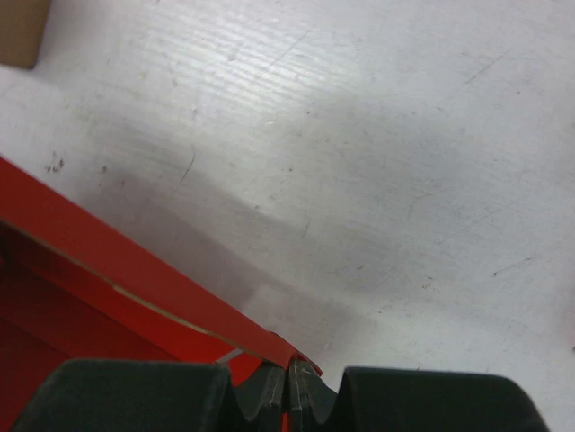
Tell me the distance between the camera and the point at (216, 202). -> Looks like 17.7 centimeters.
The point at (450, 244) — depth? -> I'd estimate 17.6 centimeters.
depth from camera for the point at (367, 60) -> 15.4 centimeters, roughly.
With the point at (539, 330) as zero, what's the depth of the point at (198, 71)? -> Close to -2.7 centimeters.
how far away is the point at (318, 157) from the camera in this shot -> 16.8 centimeters, roughly.
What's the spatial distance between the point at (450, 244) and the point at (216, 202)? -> Just about 11.9 centimeters.
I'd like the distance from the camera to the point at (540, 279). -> Around 17.9 centimeters.
